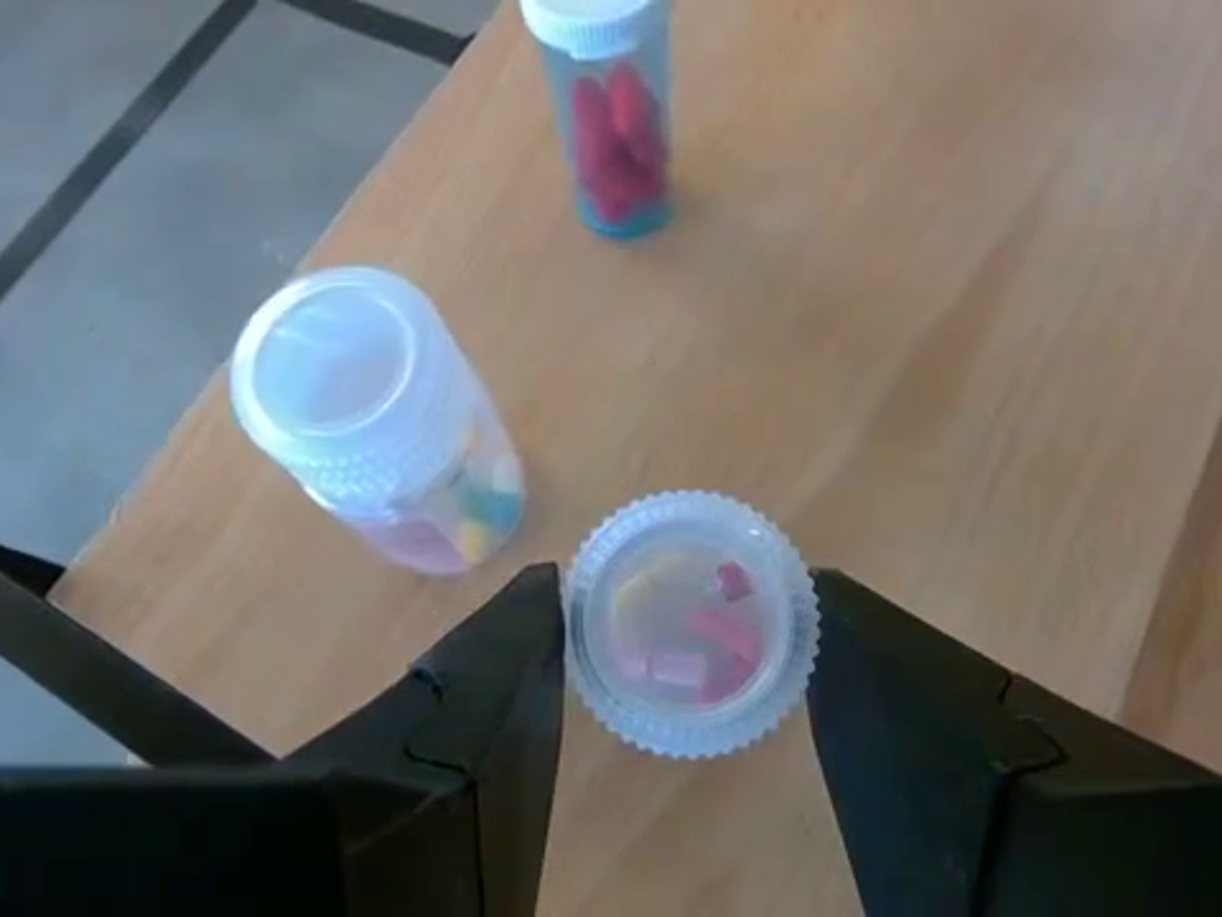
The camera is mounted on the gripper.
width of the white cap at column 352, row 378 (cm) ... 3
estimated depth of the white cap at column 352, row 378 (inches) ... 5
